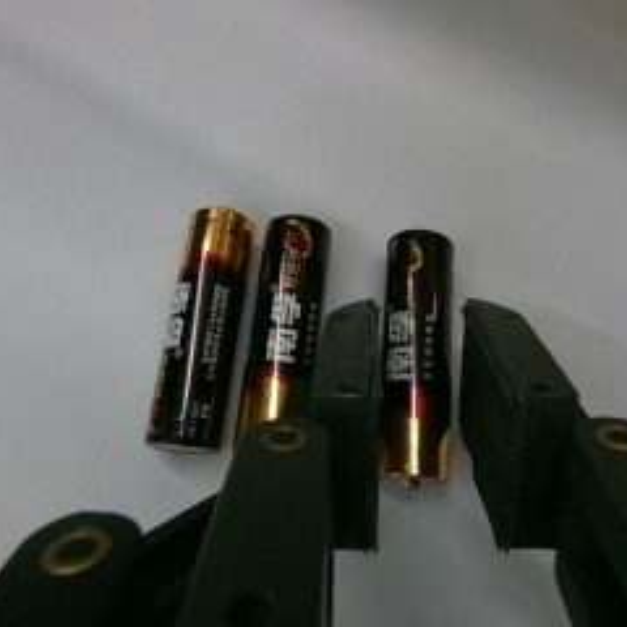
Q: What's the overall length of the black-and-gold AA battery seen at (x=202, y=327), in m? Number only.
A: 0.049
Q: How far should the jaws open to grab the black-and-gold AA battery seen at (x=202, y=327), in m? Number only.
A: 0.013
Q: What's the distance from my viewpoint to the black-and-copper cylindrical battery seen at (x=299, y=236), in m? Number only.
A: 0.115
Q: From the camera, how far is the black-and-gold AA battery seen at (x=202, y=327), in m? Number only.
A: 0.109
